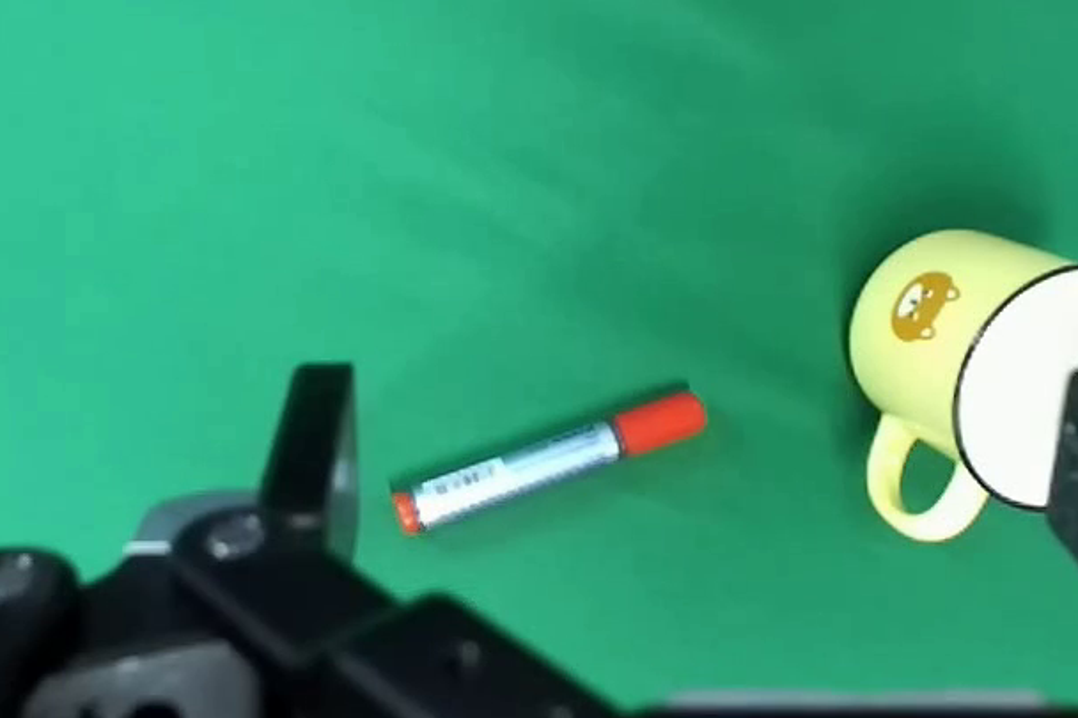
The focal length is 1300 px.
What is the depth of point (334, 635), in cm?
9.6
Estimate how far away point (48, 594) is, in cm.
10.6
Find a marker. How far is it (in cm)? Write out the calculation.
Position in the image: (663, 421)
Endpoints: (398, 514), (703, 407)
Apparent size = √((703 − 398)² + (514 − 407)²) = 323 px
True size ≈ 12.7 cm
Depth = focal length × true size / apparent size = 1300 × 12.7 / 323 = 51.1 cm
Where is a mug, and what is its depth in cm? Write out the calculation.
Position in the image: (986, 314)
Endpoints: (997, 237), (1036, 509)
Apparent size = √((1036 − 997)² + (509 − 237)²) = 275 px
True size ≈ 10.2 cm
Depth = focal length × true size / apparent size = 1300 × 10.2 / 275 = 48.2 cm
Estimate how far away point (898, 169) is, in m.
0.53
